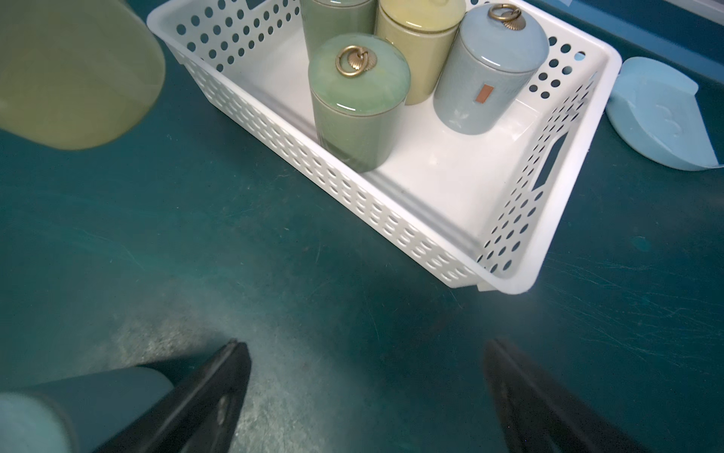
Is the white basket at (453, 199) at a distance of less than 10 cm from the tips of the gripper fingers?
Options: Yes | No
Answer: No
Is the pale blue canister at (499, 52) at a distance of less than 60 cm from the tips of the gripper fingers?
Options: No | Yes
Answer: Yes
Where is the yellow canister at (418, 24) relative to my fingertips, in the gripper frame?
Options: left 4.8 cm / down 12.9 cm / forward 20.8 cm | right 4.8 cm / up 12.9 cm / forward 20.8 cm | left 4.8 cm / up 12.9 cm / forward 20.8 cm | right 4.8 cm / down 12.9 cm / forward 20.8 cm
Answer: right 4.8 cm / up 12.9 cm / forward 20.8 cm
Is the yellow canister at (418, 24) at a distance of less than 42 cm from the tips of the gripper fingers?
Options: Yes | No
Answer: Yes
